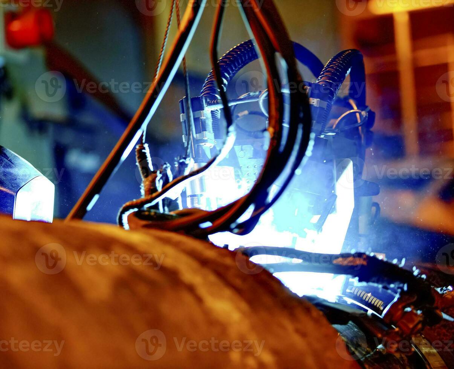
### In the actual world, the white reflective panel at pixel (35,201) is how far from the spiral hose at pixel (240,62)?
About 47.4 cm

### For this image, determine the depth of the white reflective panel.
About 101.0 cm

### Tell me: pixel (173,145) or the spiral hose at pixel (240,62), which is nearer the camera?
The spiral hose at pixel (240,62)

